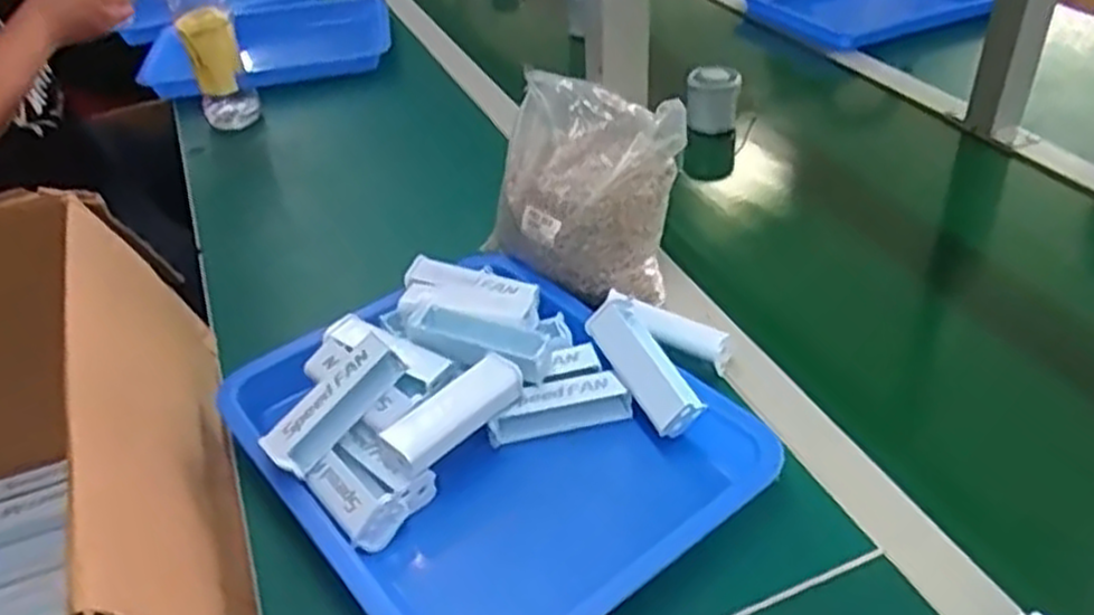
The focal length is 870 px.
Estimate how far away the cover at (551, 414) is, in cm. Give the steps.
Opposite edges: (487, 425), (630, 394)
True span ≈ 10.1 cm
Span in the image = √((630 - 487)² + (425 - 394)²) = 146 px
Depth = focal length × true span / span in the image = 870 × 10.1 / 146 = 60.2 cm
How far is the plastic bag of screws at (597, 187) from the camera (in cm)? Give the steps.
Opposite edges: (615, 93), (571, 292)
True span ≈ 16.5 cm
Span in the image = √((615 - 571)² + (292 - 93)²) = 204 px
Depth = focal length × true span / span in the image = 870 × 16.5 / 204 = 70.4 cm
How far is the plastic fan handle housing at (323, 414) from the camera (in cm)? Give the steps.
Opposite edges: (390, 349), (274, 464)
True span ≈ 10.5 cm
Span in the image = √((390 - 274)² + (464 - 349)²) = 163 px
Depth = focal length × true span / span in the image = 870 × 10.5 / 163 = 56.0 cm
